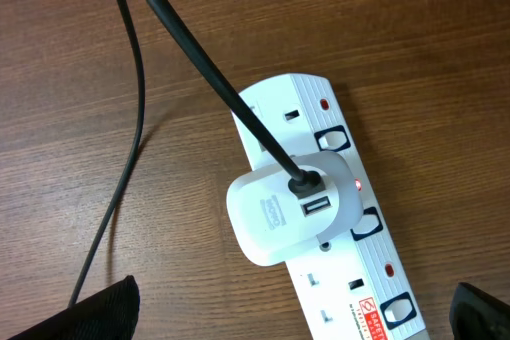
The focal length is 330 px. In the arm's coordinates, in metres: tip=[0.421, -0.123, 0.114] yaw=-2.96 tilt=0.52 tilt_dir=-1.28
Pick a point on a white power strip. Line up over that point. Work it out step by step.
White power strip: pixel (354, 293)
Spot straight below the gripper: (305, 253)
Error right in the picture ≈ 0.028 m
Error up in the picture ≈ -0.022 m
Picture right, in the arm's axes = (cos(yaw), sin(yaw)) = (cos(-2.96), sin(-2.96)) = (-0.984, -0.181)
Picture up, in the arm's axes = (-sin(yaw), cos(yaw)) = (0.181, -0.984)
Move = error right × picture right + error up × picture up = 0.028 × (-0.984, -0.181) + (-0.022) × (0.181, -0.984) = (-0.032, 0.017) m
Target = tip + move = (0.421, -0.123) + (-0.032, 0.017) = (0.389, -0.106) m
Length of the move = √((-0.032)² + 0.017²) = 0.036 m
Lined up to begin with (within 0.02 m)? 0.036 ≥ 0.02, so no
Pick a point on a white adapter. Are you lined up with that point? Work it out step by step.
White adapter: pixel (283, 224)
Spot straight below the gripper: (305, 253)
Error right in the picture ≈ -0.010 m
Error up in the picture ≈ 0.018 m
Picture right, in the arm's axes = (cos(yaw), sin(yaw)) = (cos(-2.96), sin(-2.96)) = (-0.984, -0.181)
Picture up, in the arm's axes = (-sin(yaw), cos(yaw)) = (0.181, -0.984)
Move = error right × picture right + error up × picture up = -0.010 × (-0.984, -0.181) + 0.018 × (0.181, -0.984) = (0.013, -0.016) m
Target = tip + move = (0.421, -0.123) + (0.013, -0.016) = (0.434, -0.139) m
Length of the move = √(0.013² + (-0.016)²) = 0.021 m
Lined up (within 0.02 m)? 0.021 ≥ 0.02, so no
